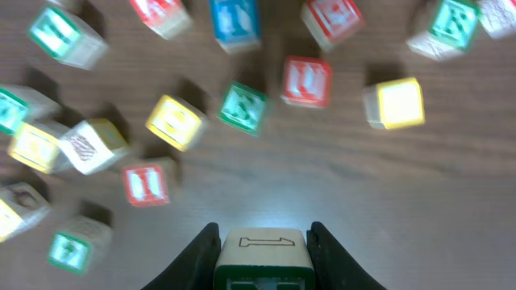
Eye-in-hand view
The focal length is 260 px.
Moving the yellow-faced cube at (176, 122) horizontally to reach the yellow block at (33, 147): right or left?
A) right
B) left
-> B)
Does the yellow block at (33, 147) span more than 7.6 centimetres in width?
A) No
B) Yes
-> A)
